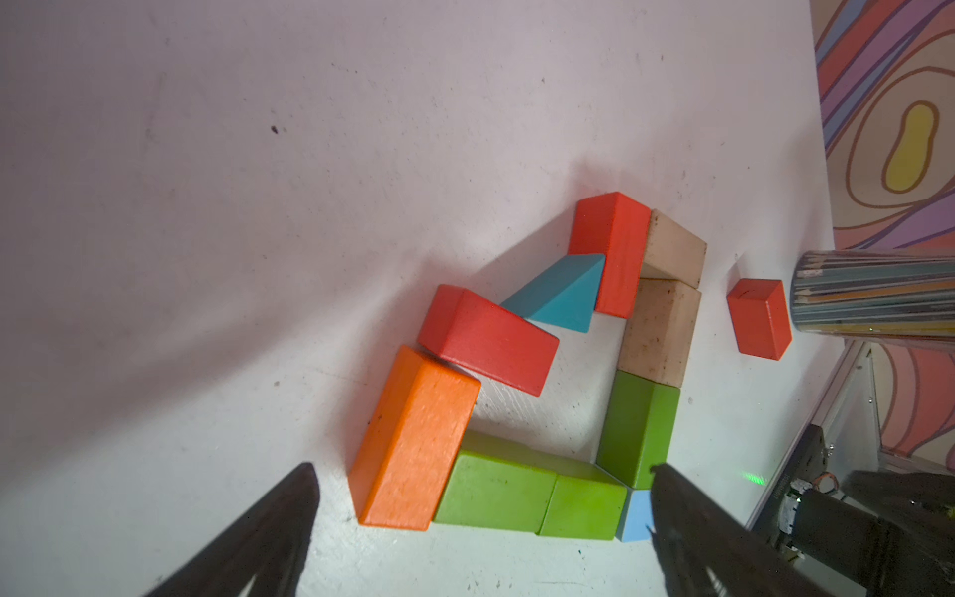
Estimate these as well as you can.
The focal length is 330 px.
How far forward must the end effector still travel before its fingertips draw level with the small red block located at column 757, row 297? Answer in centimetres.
18.1cm
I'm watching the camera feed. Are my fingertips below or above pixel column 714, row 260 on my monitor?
below
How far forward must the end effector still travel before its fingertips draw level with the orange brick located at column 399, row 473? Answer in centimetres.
2.2cm
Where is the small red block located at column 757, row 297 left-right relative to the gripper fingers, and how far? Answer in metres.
right 0.229m
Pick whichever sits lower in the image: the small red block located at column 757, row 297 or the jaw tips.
the jaw tips
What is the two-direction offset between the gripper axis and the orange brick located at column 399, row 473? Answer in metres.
left 0.030m, down 0.027m
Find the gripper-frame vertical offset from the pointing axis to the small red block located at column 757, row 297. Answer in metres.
down 0.039m
